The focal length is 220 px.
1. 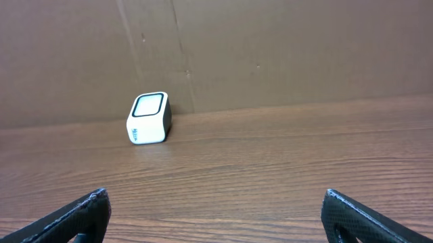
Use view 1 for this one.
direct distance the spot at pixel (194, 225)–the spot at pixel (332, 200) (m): 0.254
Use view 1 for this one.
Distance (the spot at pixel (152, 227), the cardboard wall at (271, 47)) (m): 0.475
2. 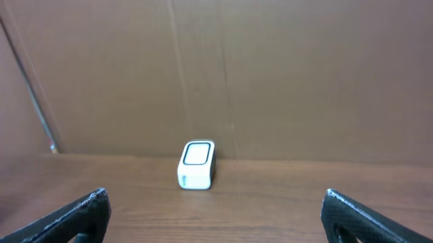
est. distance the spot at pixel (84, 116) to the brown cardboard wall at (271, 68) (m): 0.740
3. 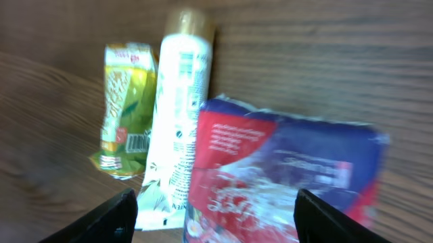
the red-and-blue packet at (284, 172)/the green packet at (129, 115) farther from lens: green packet
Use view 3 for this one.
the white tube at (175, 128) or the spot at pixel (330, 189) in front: spot at pixel (330, 189)
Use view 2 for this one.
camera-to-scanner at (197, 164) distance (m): 0.589
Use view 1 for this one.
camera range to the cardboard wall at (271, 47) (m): 0.549
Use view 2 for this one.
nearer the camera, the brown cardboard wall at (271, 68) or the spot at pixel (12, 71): brown cardboard wall at (271, 68)
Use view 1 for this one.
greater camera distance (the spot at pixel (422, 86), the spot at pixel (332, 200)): spot at pixel (422, 86)
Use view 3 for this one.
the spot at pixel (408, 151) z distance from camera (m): 0.175
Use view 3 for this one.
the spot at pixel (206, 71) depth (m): 0.200
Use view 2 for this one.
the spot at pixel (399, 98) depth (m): 0.518
